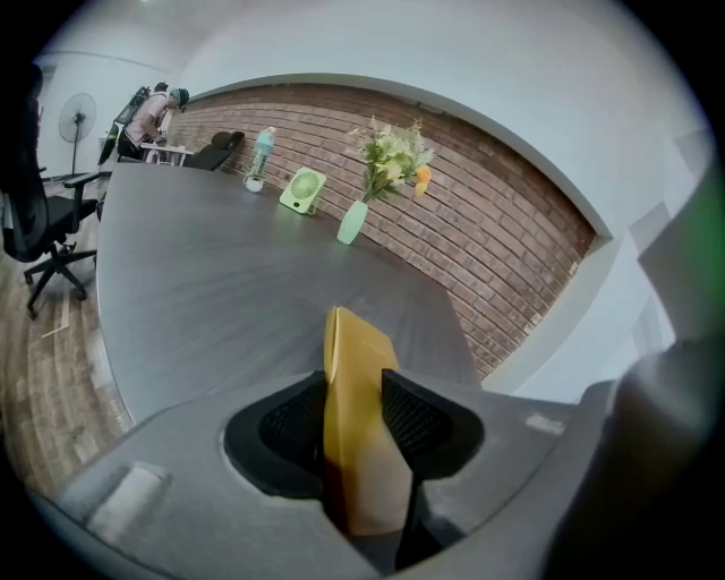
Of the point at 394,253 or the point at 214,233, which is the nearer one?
the point at 214,233

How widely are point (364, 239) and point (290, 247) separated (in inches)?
17.74

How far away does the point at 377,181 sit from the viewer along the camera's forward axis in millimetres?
392

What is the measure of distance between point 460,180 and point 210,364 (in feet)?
2.913

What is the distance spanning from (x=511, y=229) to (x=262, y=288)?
2.896 ft

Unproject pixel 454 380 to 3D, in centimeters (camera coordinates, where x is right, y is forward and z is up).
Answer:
(13.0, 20.3, -12.8)

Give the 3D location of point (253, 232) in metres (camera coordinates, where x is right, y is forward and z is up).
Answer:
(-0.198, 0.274, 0.101)

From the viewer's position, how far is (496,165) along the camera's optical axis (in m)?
0.517

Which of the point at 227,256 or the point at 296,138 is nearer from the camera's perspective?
the point at 227,256

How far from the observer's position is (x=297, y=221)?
18.54 inches

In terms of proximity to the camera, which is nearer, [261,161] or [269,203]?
[269,203]

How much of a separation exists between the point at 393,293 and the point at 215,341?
1.013 ft

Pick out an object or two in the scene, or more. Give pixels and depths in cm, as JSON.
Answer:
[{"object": "small bottle", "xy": [262, 158], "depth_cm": 56.4}]

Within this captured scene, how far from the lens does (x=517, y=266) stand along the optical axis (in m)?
0.594

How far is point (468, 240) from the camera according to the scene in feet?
2.131

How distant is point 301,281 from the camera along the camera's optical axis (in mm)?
228

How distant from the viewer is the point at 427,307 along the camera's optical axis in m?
0.396

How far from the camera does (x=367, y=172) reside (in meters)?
0.401
